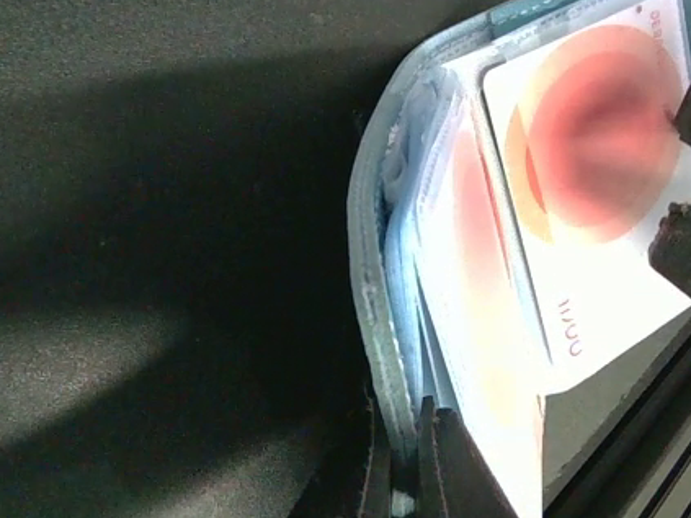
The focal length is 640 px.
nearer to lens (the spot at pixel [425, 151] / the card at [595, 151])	The spot at pixel [425, 151].
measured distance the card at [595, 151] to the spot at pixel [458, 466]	9.6 cm.
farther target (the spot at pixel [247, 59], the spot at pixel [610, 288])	The spot at pixel [610, 288].
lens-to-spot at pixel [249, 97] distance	10.9 cm.
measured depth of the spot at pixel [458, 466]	7.4 cm.
